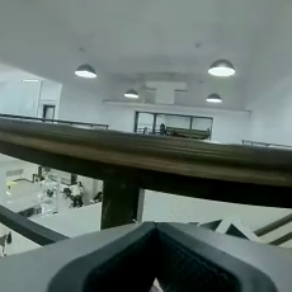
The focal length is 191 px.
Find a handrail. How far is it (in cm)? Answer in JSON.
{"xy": [250, 172], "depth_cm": 21.9}
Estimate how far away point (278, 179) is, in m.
0.21
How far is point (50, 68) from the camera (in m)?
4.98
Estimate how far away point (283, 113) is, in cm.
372.3
